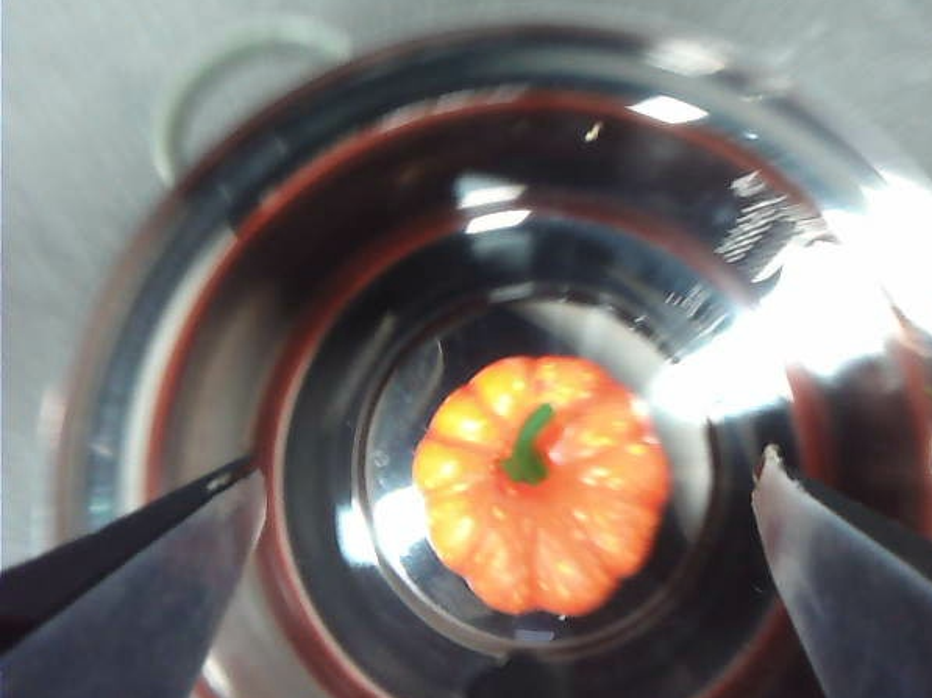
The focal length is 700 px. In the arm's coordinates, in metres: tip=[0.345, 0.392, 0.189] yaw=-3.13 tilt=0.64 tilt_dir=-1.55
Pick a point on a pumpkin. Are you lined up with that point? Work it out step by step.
Pumpkin: pixel (540, 484)
Spot straight below the gripper: (510, 493)
Gap right in the image ≈ 0.009 m
Gap up in the image ≈ 0.002 m
Image right, in the arm's axes = (cos(yaw), sin(yaw)) = (cos(-3.13), sin(-3.13)) = (-1.000, -0.012)
Image up, in the arm's axes = (-sin(yaw), cos(yaw)) = (0.012, -1.000)
Move = gap right × image right + gap up × image up = 0.009 × (-1.000, -0.012) + 0.002 × (0.012, -1.000) = (-0.009, -0.002) m
Goal = tip + move = (0.345, 0.392) + (-0.009, -0.002) = (0.336, 0.390) m
Distance to move = √((-0.009)² + (-0.002)²) = 0.009 m
Lined up (within 0.02 m)? 0.009 < 0.02, so yes
